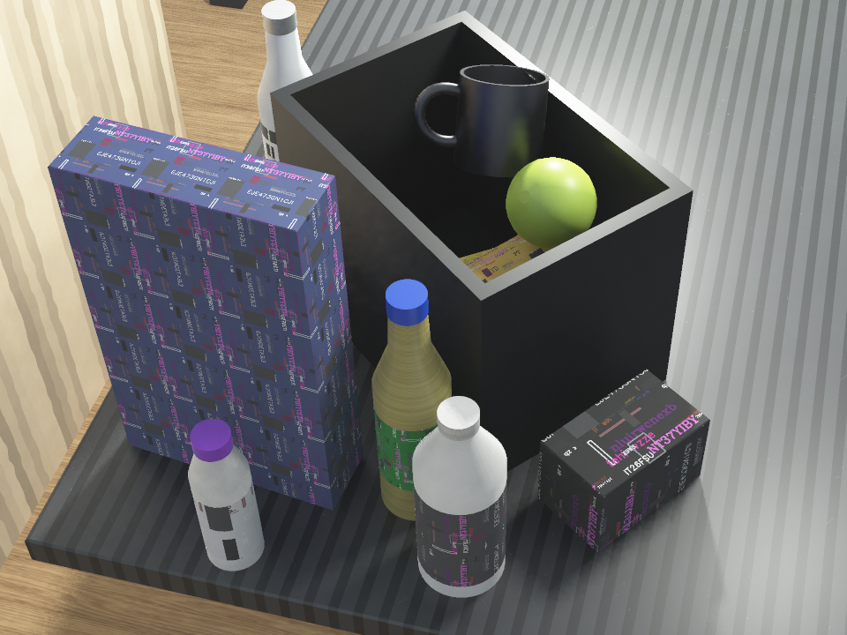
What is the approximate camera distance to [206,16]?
2708 mm

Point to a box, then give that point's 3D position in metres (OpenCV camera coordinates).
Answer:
(217, 300), at (-0.148, -0.012, 1.001)

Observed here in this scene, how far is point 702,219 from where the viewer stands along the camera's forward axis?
136.7cm

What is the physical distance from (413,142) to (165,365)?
1.121 feet

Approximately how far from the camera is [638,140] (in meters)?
1.453

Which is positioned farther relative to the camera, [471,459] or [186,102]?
[186,102]

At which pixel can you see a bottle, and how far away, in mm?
(224, 497), 1034 mm

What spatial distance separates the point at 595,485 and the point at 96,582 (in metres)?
0.971

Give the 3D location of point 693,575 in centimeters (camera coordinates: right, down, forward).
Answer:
(21.0, 20.1, 108.7)

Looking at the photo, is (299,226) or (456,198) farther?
(456,198)

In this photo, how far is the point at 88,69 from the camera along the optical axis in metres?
1.839

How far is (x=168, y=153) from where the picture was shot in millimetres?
974

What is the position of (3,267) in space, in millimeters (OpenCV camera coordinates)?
(-515, -61, 1712)

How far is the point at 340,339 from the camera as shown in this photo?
104.8 cm

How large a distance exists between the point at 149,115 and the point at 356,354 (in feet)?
3.023

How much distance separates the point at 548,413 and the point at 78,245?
1.302ft

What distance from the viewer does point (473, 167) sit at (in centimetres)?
115.0

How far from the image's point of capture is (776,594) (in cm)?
107.3
